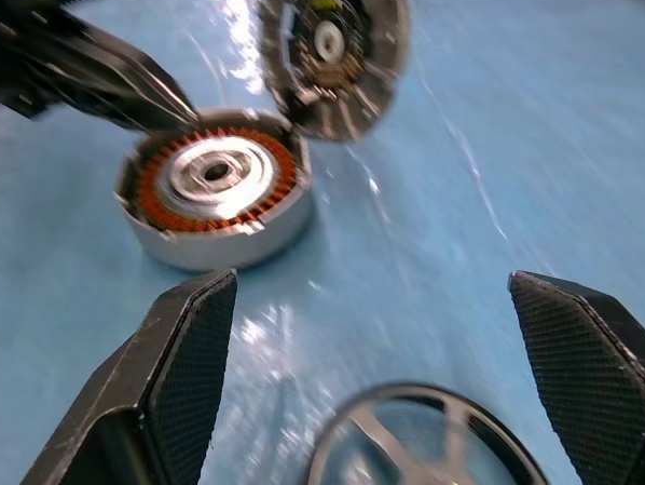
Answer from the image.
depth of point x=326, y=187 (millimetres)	242
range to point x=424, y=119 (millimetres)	279
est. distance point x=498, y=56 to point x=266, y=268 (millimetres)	259
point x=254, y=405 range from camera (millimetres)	162
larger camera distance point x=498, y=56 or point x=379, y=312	point x=498, y=56
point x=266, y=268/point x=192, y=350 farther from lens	point x=266, y=268
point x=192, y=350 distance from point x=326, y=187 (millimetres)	177
